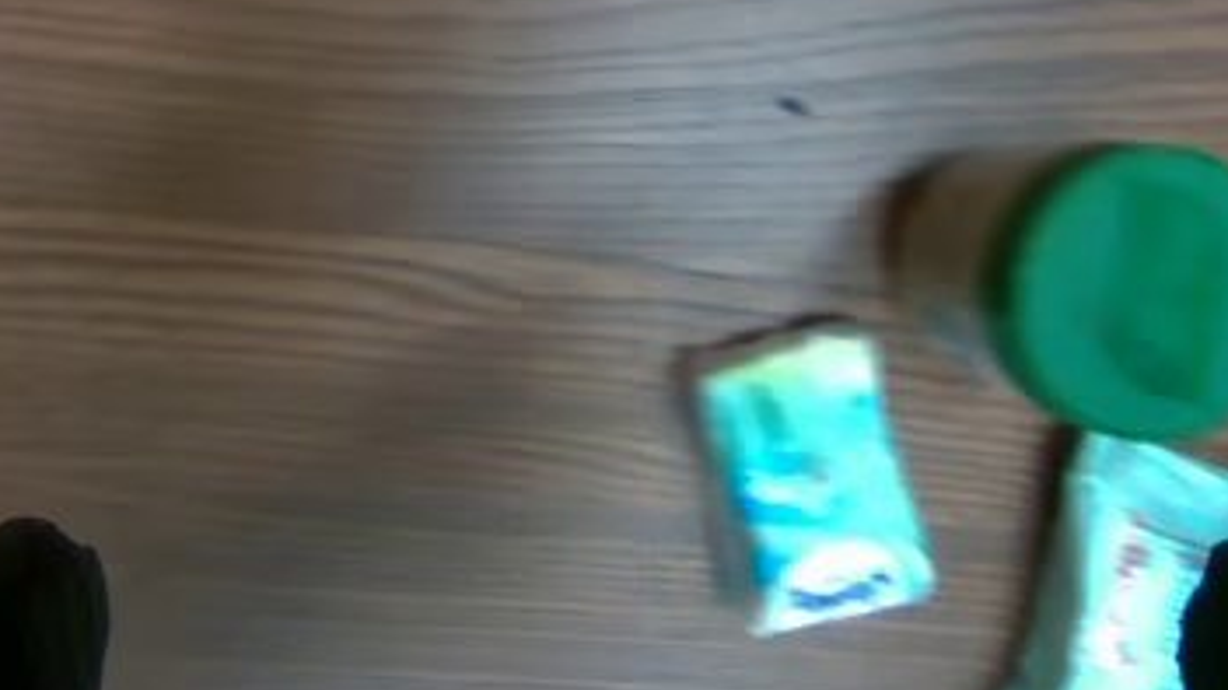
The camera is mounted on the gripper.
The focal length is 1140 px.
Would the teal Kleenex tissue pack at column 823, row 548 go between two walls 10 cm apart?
yes
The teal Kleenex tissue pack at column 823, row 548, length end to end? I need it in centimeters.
around 7.5 cm
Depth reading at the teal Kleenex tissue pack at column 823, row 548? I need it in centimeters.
around 29.2 cm
